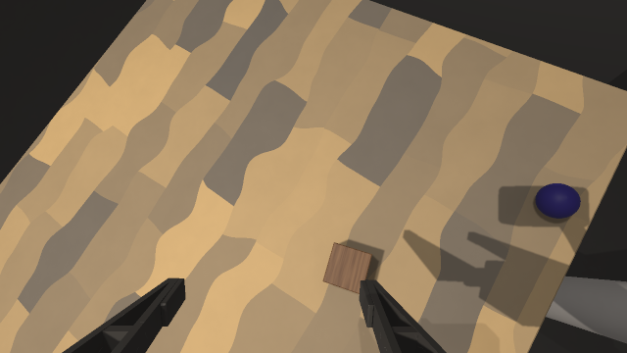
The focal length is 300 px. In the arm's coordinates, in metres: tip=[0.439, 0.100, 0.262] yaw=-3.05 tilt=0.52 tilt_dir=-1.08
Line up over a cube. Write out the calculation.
Cube: at (347, 268)
Where the gripper would land: (339, 268)
Gap right in the image ≈ 0.008 m
Gap up in the image ≈ 0.000 m
Image right, in the arm's axes = (cos(yaw), sin(yaw)) = (cos(-3.05), sin(-3.05)) = (-0.996, -0.091)
Image up, in the arm's axes = (-sin(yaw), cos(yaw)) = (0.091, -0.996)
Move = gap right * image right + gap up * image up = 0.008 * (-0.996, -0.091) + 0.000 * (0.091, -0.996) = (-0.008, -0.001) m
New position = tip + move = (0.439, 0.100) + (-0.008, -0.001) = (0.431, 0.099) m
Distance to move = sqrt((-0.008)^2 + (-0.001)^2) = 0.008 m
Already lined up (within 0.02 m)? 0.008 < 0.02, so yes
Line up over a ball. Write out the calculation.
Ball: at (557, 200)
Where the gripper would land: (339, 268)
Gap right in the image ≈ 0.235 m
Gap up in the image ≈ 0.074 m
Image right, in the arm's axes = (cos(yaw), sin(yaw)) = (cos(-3.05), sin(-3.05)) = (-0.996, -0.091)
Image up, in the arm's axes = (-sin(yaw), cos(yaw)) = (0.091, -0.996)
Move = gap right * image right + gap up * image up = 0.235 * (-0.996, -0.091) + 0.074 * (0.091, -0.996) = (-0.227, -0.095) m
New position = tip + move = (0.439, 0.100) + (-0.227, -0.095) = (0.212, 0.005) m
Distance to move = sqrt((-0.227)^2 + (-0.095)^2) = 0.246 m
Already lined up (within 0.02 m)? 0.246 >= 0.02, so no
